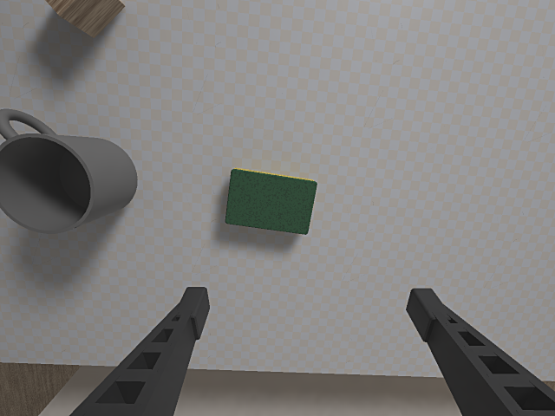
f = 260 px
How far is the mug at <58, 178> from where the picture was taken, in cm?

Approximately 29.2 centimetres

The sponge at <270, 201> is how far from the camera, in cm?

Approximately 28.8 centimetres

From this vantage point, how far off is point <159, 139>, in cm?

Approximately 29.3 centimetres

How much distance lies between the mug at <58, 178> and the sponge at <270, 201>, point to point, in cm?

Approximately 23.9 centimetres

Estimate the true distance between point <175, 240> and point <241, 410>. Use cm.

Approximately 45.5 centimetres

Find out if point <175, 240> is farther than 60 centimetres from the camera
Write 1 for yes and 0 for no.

0

